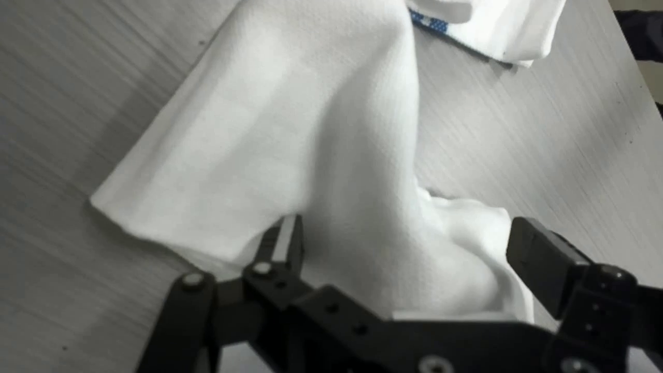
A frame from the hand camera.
Query: Is it point (x=451, y=183) or point (x=236, y=125) that's farther from the camera? Reply in plain English.
Result: Of point (x=451, y=183) and point (x=236, y=125), the camera is farther from point (x=451, y=183).
Query: depth of point (x=328, y=24)
No need to be exact. Reply in plain English.
Result: The camera's distance to point (x=328, y=24) comes out to 5 in.
Query: Is the camera closer to point (x=537, y=103) than to point (x=419, y=161)?
Result: no
Query: What's the camera depth reading for point (x=41, y=31)? No need to be exact. Reply in plain English.
Result: The distance from the camera to point (x=41, y=31) is 5 in.
Query: Distance of point (x=231, y=141) from the lens? No need to be exact. Reply in plain English.
Result: Point (x=231, y=141) sits 6 in from the camera.
